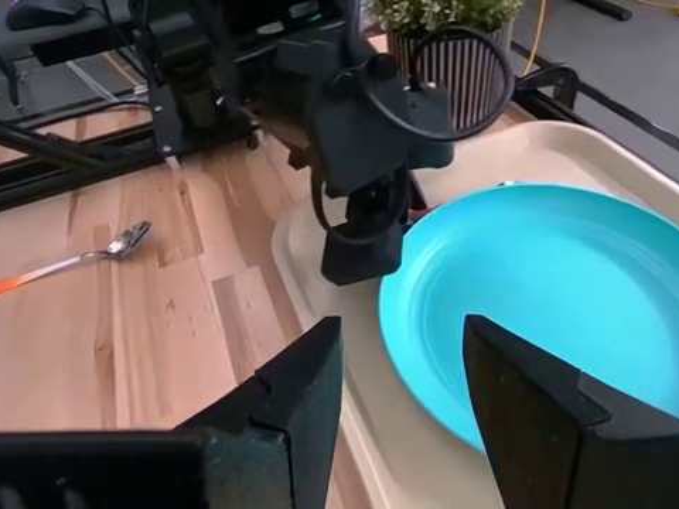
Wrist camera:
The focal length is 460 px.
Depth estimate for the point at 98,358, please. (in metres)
0.376 m.
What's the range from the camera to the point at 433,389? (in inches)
11.6 in.
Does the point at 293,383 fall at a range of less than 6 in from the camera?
Yes.
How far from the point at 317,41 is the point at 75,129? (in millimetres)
537 mm.
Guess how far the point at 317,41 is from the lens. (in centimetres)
23.6 cm.
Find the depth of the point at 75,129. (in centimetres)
64.1 cm.
